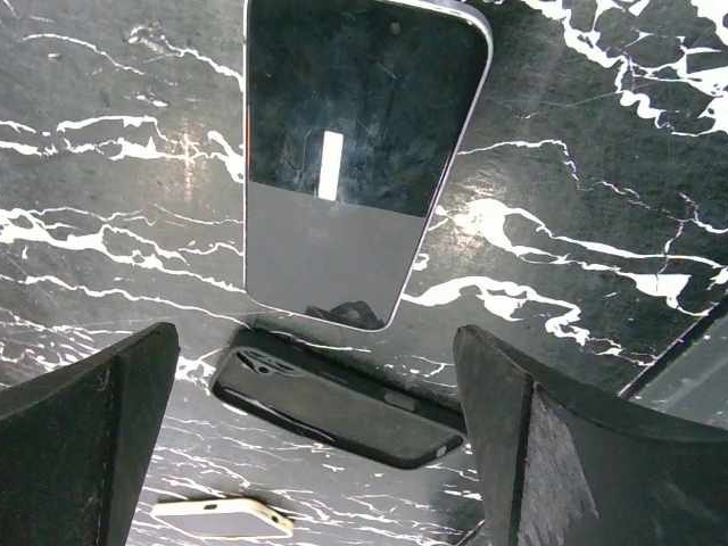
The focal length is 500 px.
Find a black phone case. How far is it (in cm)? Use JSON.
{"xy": [253, 341], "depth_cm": 25.9}
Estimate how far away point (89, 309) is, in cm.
28.1
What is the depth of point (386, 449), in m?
0.334
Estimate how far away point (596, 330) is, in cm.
22.1
